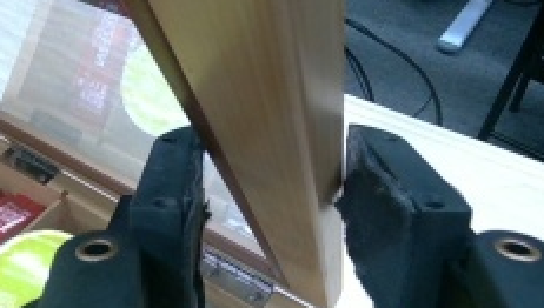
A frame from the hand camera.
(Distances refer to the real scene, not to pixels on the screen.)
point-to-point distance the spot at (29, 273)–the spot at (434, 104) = 137.2 cm.
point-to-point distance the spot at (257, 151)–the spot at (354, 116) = 36.9 cm.
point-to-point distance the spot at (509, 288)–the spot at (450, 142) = 38.6 cm.
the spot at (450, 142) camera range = 43.2 cm.
